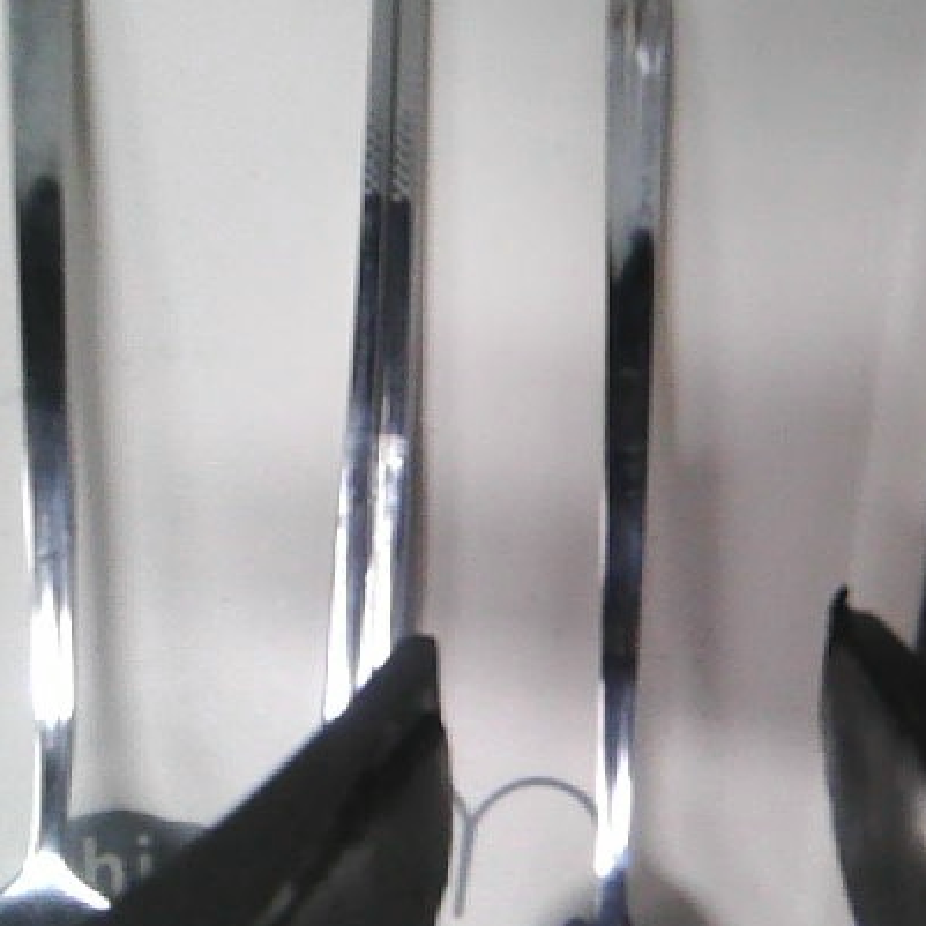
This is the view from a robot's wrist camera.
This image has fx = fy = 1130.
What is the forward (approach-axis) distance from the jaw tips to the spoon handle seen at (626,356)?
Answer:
67 mm in the pointing direction.
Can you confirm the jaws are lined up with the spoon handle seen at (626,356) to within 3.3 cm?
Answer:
Yes.
